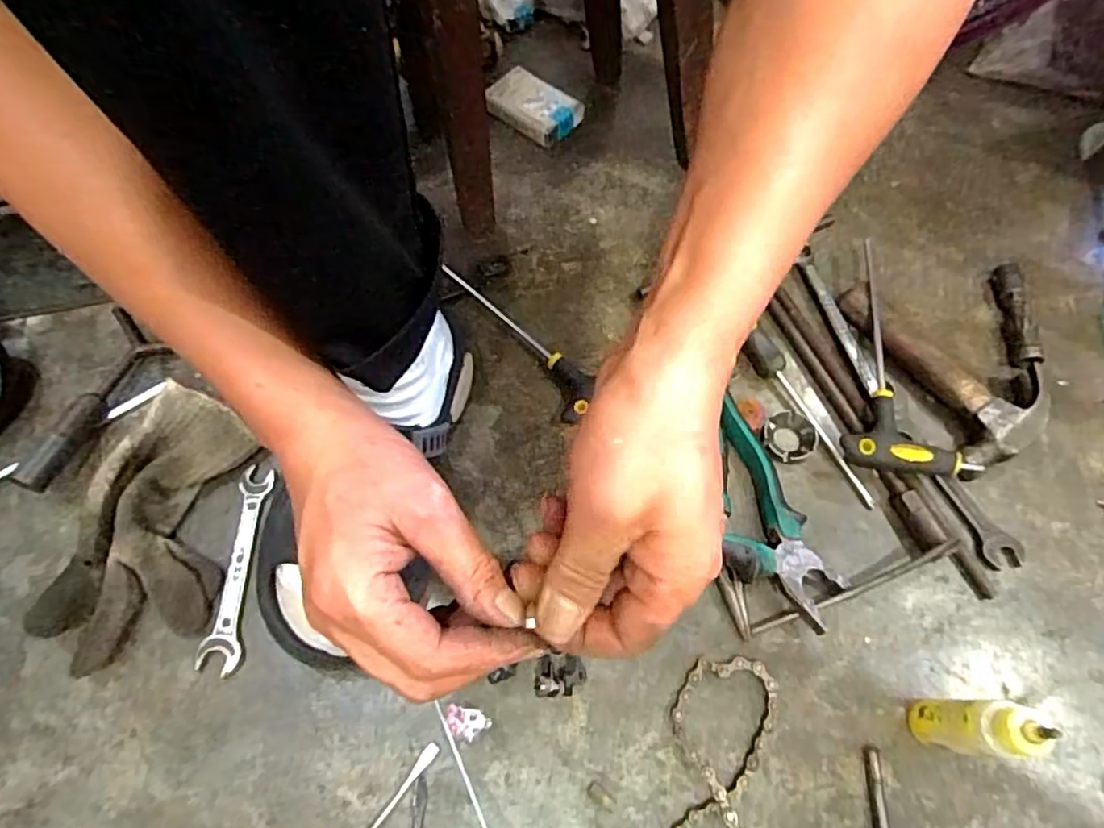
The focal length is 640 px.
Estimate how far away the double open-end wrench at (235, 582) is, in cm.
46.4
